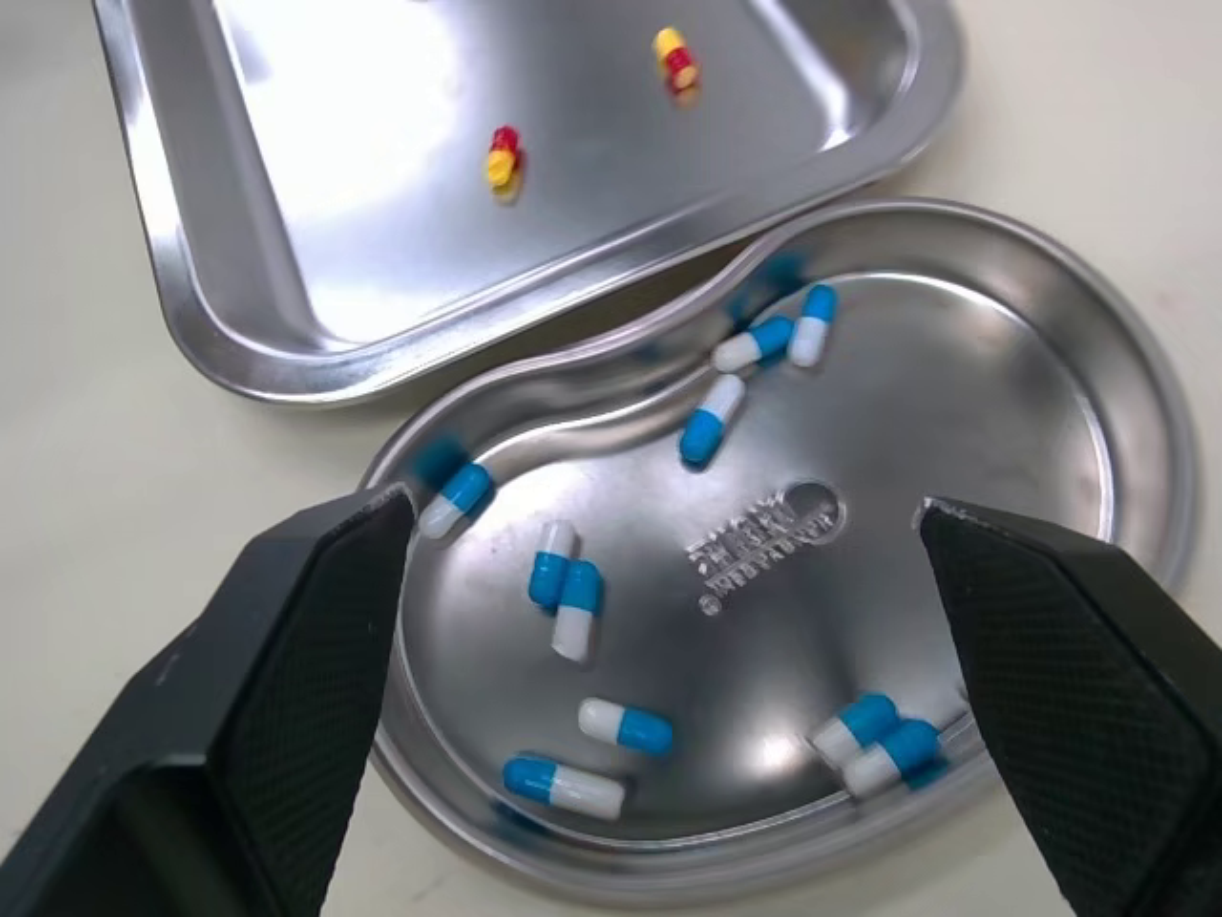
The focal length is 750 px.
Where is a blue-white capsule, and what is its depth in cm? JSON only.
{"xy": [631, 726], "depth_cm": 15.0}
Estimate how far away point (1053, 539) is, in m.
0.079
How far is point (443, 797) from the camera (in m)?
0.135
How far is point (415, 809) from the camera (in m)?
0.132
